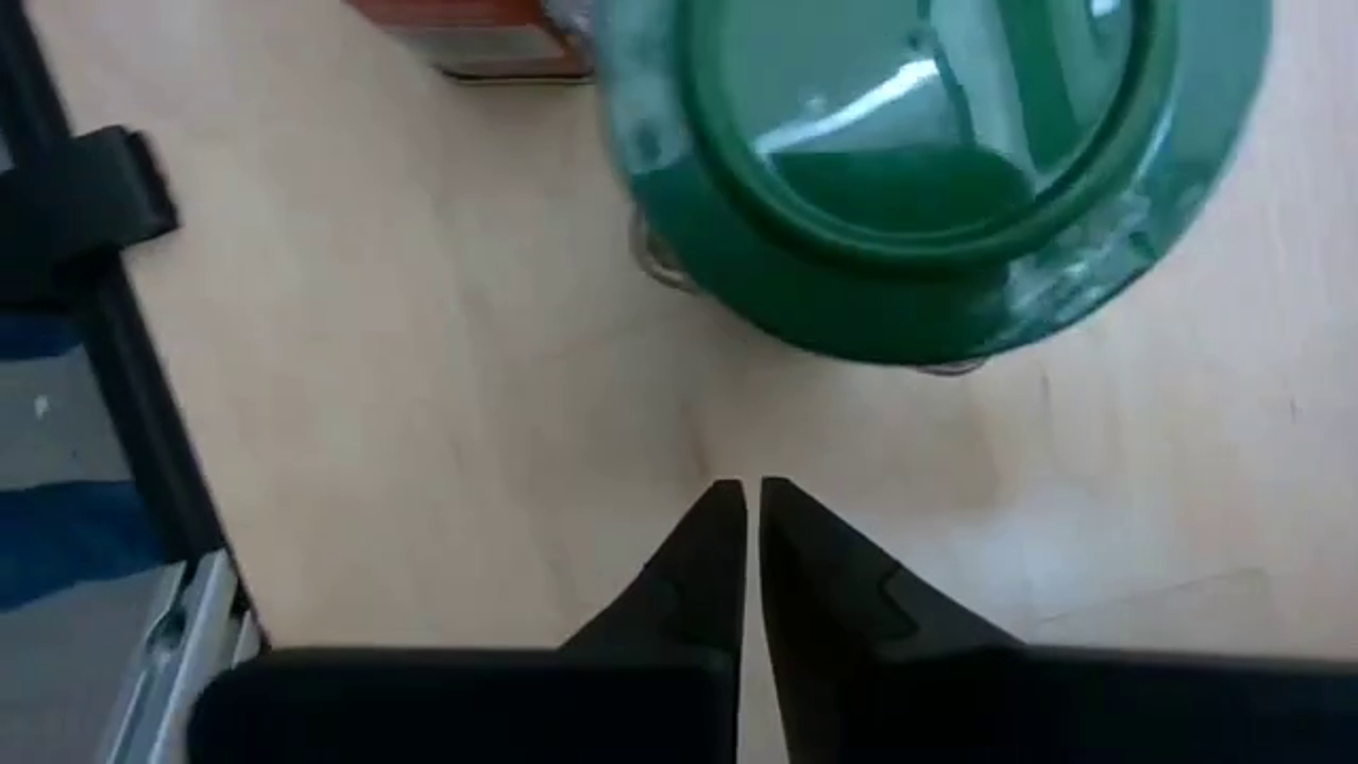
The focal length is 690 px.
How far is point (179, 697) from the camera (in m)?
0.156
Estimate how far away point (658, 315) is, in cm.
15.7
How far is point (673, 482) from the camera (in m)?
0.161
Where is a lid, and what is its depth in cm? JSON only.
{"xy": [932, 172], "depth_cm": 4.7}
